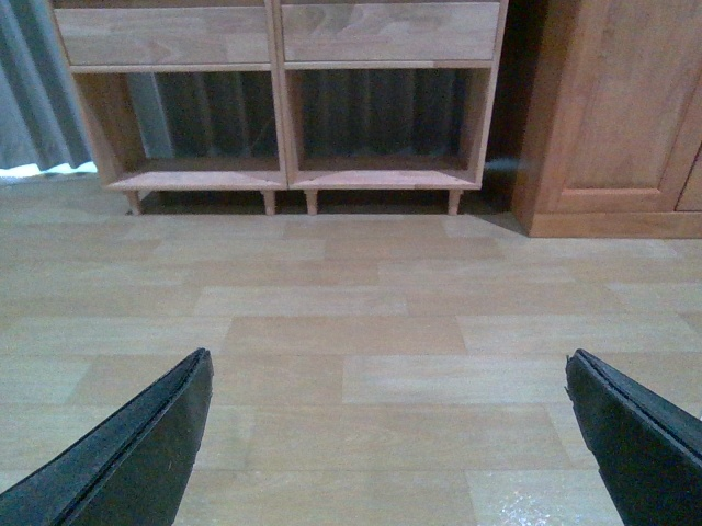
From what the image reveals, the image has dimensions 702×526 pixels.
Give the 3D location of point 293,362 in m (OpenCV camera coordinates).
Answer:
(-0.111, 0.180, 0.837)

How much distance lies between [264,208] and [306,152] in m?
0.345

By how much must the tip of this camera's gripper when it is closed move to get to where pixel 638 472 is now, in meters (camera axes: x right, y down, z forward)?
(0.045, 0.015, -0.021)

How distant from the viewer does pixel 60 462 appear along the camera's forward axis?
65 mm

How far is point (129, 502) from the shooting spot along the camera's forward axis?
71 mm

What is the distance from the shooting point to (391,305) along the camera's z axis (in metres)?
0.988

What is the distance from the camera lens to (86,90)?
1269 millimetres

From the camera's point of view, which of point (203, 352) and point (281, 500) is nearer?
point (203, 352)

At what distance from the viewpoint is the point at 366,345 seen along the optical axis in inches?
34.53

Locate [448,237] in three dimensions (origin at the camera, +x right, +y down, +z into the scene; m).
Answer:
(0.280, -0.090, 1.266)

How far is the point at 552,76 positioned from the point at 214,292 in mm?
1011

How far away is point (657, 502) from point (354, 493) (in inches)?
23.97

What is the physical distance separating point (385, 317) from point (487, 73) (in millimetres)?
790

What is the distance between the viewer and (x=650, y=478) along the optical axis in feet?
0.252

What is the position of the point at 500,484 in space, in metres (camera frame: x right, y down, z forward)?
(0.216, 0.313, 0.626)

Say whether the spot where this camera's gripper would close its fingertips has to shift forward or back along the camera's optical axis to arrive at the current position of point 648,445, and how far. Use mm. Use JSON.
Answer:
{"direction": "back", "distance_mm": 24}

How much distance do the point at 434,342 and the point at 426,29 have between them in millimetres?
816

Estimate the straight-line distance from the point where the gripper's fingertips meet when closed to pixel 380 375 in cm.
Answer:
73.3

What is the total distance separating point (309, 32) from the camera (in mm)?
1147

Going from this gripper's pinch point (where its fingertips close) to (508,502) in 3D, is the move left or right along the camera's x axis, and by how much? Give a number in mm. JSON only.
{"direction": "right", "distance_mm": 212}

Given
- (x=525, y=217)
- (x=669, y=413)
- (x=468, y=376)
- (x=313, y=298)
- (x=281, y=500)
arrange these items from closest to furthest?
(x=669, y=413), (x=281, y=500), (x=468, y=376), (x=313, y=298), (x=525, y=217)

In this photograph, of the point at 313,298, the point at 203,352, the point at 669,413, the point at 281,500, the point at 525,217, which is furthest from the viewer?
the point at 525,217

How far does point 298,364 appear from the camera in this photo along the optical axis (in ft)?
2.736

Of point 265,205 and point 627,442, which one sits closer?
point 627,442

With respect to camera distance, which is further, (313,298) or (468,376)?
(313,298)

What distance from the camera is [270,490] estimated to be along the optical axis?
620mm

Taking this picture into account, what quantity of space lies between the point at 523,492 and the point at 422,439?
0.158 m
